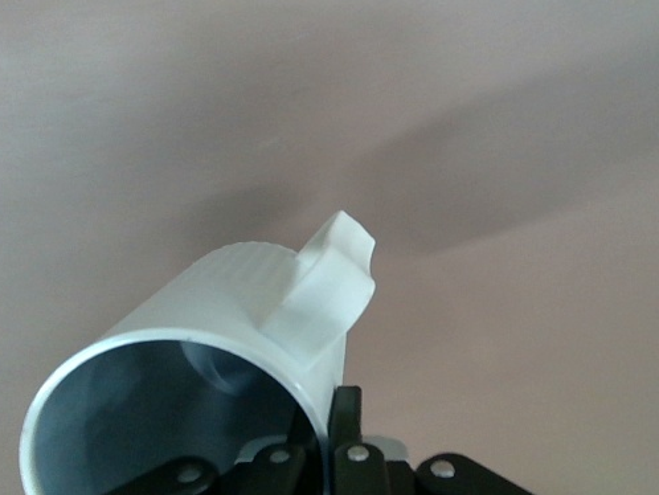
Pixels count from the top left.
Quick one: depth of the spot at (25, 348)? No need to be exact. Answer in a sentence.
Relative to the camera, the spot at (25, 348) sits at a depth of 391 millimetres.

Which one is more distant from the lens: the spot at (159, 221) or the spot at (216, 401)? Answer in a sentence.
Given the spot at (159, 221) and the spot at (216, 401), the farther one from the lens is the spot at (159, 221).

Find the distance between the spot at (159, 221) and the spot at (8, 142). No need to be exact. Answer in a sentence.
Taking depth into account, the spot at (159, 221) and the spot at (8, 142) are 98 millimetres apart.

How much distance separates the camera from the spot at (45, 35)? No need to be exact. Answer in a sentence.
Along the camera's viewing axis, the spot at (45, 35) is 286 millimetres out.

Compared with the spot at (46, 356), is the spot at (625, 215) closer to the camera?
yes

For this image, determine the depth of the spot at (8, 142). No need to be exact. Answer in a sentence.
The spot at (8, 142) appears at a camera distance of 318 millimetres.

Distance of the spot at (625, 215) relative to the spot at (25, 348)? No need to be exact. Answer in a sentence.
Taking depth into account, the spot at (25, 348) and the spot at (625, 215) are 423 millimetres apart.

